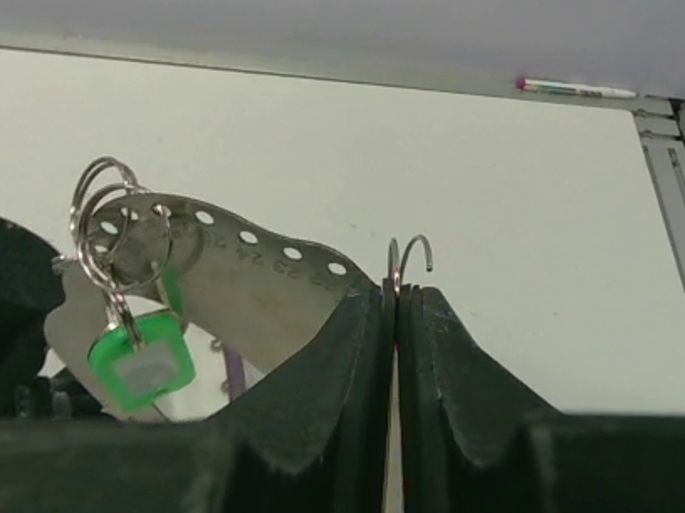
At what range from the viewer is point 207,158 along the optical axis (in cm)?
62.3

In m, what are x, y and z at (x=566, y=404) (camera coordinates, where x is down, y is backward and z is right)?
(0.107, -0.523, 0.163)

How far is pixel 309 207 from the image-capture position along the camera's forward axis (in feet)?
1.981

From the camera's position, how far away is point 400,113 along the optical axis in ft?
2.216

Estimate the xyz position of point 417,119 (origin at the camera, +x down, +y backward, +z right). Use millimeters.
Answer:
(-128, -672, 71)

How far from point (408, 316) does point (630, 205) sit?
57.6 cm

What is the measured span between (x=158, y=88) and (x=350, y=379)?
0.621m

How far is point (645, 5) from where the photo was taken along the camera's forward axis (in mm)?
646

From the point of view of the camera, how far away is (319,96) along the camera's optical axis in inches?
26.63

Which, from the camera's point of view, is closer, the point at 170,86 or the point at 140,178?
the point at 140,178

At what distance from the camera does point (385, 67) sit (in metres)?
0.717

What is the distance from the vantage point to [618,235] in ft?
2.025

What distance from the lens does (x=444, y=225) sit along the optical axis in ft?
1.987

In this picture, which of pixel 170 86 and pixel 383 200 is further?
pixel 170 86

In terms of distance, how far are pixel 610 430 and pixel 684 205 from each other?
69.8 centimetres

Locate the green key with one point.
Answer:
(138,362)

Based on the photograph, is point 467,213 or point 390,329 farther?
point 467,213

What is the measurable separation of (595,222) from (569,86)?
0.181 metres
